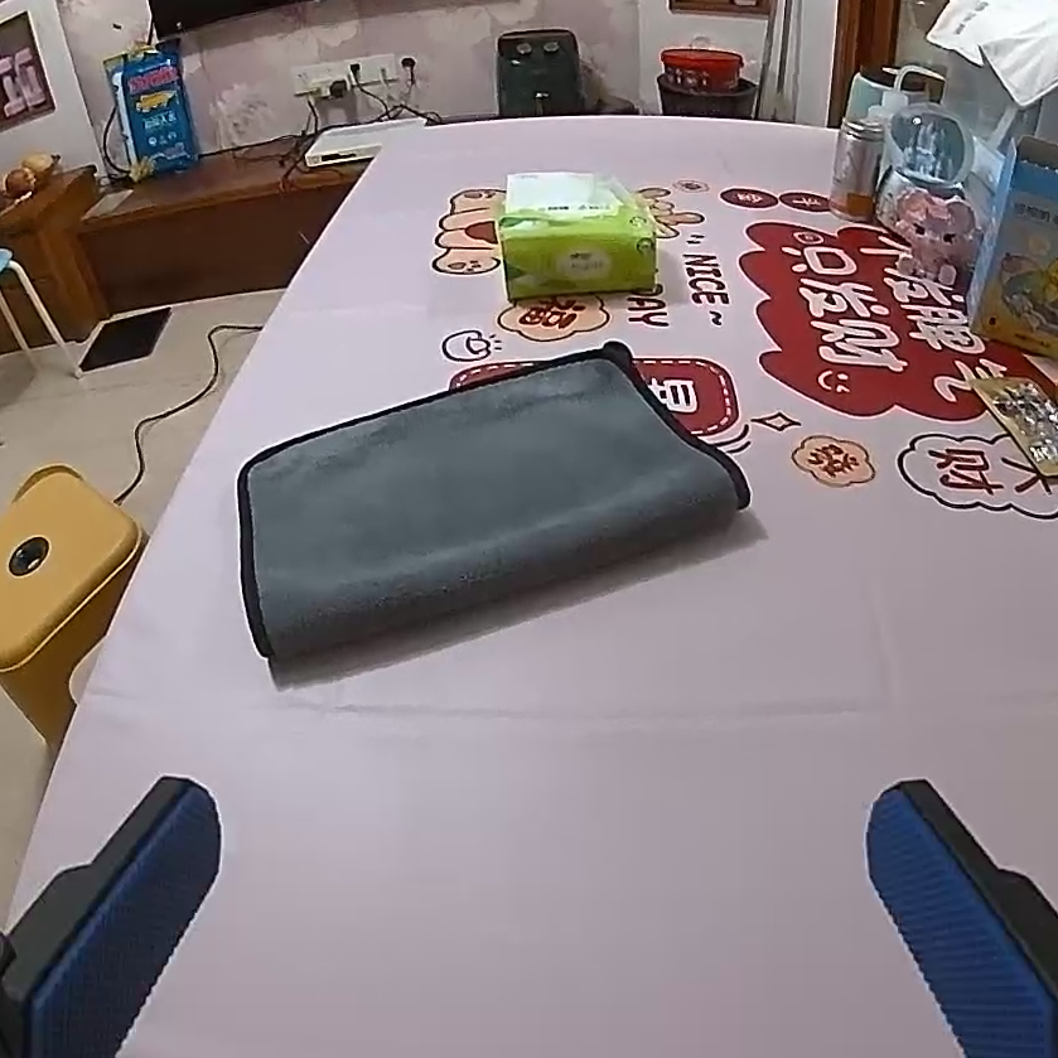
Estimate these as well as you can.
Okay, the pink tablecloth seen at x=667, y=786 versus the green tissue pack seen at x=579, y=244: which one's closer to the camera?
the pink tablecloth
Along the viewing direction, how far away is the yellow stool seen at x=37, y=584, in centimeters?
around 88.5 cm
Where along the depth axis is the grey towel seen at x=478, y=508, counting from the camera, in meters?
around 0.467 m
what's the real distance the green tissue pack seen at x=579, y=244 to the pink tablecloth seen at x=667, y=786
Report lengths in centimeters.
around 45.2 cm
